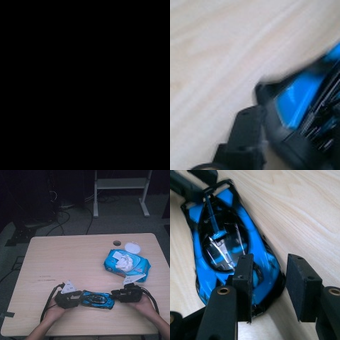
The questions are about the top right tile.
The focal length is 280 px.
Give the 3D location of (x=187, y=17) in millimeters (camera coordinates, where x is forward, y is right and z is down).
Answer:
(200, -46, -46)

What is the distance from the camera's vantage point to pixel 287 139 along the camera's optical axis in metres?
0.09

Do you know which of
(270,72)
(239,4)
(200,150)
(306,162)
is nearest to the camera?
(306,162)

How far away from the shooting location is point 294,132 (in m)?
0.10

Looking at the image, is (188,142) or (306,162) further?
(188,142)

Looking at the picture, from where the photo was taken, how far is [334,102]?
10.7 centimetres

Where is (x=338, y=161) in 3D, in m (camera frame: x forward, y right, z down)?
(0.088, 0.028, 0.025)

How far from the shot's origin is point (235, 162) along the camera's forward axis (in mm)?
70

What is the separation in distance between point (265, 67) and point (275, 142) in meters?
0.08

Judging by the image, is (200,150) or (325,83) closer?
(325,83)

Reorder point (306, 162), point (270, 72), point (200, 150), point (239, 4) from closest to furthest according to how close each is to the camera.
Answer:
point (306, 162) < point (200, 150) < point (270, 72) < point (239, 4)

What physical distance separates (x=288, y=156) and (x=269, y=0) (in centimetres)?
14.9

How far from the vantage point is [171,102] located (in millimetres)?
156

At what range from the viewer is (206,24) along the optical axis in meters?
0.20

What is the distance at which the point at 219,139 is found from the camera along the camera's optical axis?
0.464 ft

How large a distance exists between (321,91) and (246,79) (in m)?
0.07

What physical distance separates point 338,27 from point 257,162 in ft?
0.49

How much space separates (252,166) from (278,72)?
10.5 centimetres

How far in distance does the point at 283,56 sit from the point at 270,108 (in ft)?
0.28

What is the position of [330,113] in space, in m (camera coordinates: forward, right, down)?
(0.104, 0.029, 0.011)

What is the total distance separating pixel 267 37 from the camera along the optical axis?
189 millimetres

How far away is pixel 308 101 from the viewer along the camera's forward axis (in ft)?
0.34
